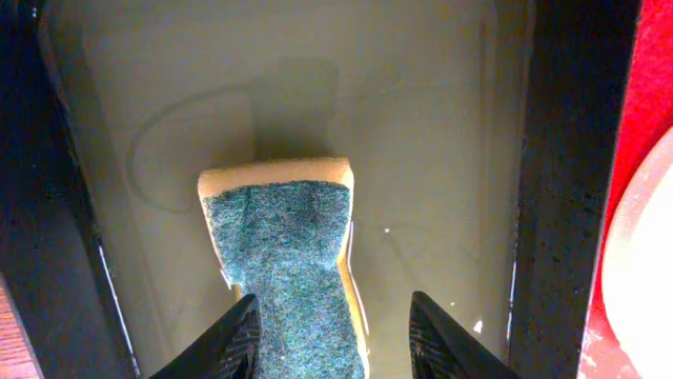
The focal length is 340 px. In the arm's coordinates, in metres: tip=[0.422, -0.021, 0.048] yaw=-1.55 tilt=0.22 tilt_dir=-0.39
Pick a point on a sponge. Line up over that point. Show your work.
Sponge: pixel (289, 253)
Where the gripper would land: (327, 265)
Offset right in the picture ≈ -0.013 m
Offset up in the picture ≈ 0.007 m
Picture right, in the arm's axes = (cos(yaw), sin(yaw)) = (cos(-1.55), sin(-1.55)) = (0.021, -1.000)
Picture up, in the arm's axes = (-sin(yaw), cos(yaw)) = (1.000, 0.021)
Move = offset right × picture right + offset up × picture up = -0.013 × (0.021, -1.000) + 0.007 × (1.000, 0.021) = (0.007, 0.013) m
Goal = tip + move = (0.422, -0.021) + (0.007, 0.013) = (0.429, -0.008) m
Length of the move = √(0.007² + 0.013²) = 0.015 m
Lined up already (within 0.02 m)? 0.015 < 0.02, so yes
